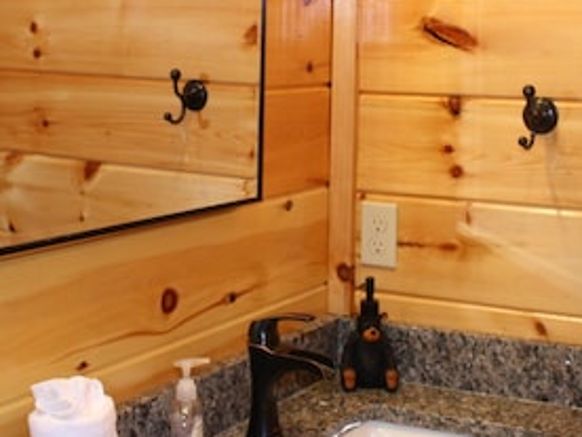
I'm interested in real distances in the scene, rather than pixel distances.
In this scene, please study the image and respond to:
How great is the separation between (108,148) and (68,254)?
0.15m

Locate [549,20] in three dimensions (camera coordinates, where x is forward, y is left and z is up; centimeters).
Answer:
(181, -42, 33)

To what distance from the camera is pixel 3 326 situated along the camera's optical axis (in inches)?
53.9

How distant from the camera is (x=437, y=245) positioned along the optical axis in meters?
1.96

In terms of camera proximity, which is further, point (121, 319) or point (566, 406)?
point (566, 406)

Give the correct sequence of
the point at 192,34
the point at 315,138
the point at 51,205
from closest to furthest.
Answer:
the point at 51,205 → the point at 192,34 → the point at 315,138

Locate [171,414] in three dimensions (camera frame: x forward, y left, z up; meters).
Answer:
(1.55, 0.16, -0.27)

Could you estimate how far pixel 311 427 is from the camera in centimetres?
177

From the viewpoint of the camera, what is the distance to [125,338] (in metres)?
1.57

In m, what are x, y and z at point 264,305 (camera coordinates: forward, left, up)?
(1.88, 0.04, -0.14)

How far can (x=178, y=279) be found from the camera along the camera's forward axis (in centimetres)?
168

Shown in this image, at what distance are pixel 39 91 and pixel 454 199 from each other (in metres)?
0.83

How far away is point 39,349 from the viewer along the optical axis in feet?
4.67

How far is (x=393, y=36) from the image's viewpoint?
1.95 metres

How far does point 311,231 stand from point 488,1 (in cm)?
51

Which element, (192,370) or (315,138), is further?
(315,138)

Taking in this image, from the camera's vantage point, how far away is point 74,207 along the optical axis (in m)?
1.45

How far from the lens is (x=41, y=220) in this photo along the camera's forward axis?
4.56 ft

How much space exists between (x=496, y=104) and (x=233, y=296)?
547mm

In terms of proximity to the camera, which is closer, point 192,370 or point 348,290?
point 192,370

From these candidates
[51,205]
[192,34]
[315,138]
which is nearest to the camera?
[51,205]

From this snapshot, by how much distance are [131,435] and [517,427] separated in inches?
24.3

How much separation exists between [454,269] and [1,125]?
0.92m
